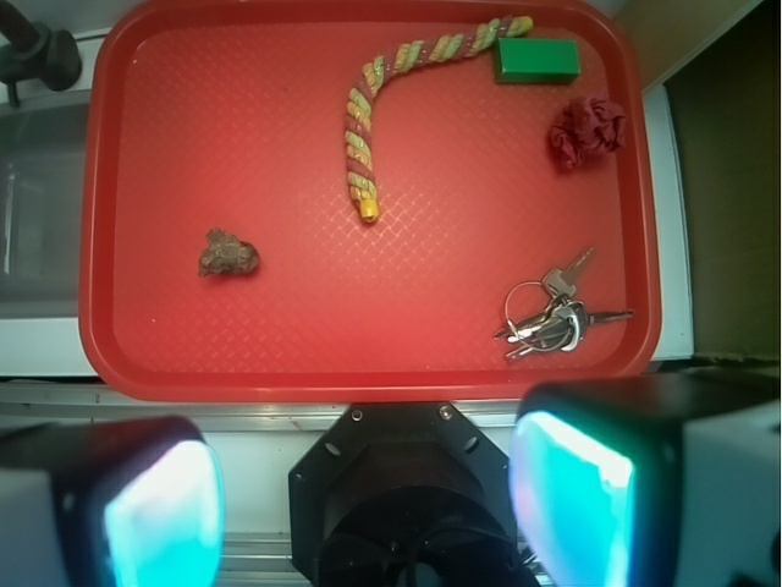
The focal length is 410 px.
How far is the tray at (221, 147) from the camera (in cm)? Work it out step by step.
True span ≈ 40.5 cm
Edge pixels: (84, 200), (651, 200)
Apparent span = 651 - 84 = 567 px
Depth = focal length * true span / apparent span = 410 * 40.5 / 567 = 29.3 cm
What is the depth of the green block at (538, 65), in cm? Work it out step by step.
True span ≈ 3.3 cm
Edge pixels: (538, 38), (538, 82)
Apparent span = 82 - 38 = 44 px
Depth = focal length * true span / apparent span = 410 * 3.3 / 44 = 30.8 cm
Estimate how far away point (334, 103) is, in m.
0.295
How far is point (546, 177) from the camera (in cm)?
29.7
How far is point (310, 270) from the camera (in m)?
0.288
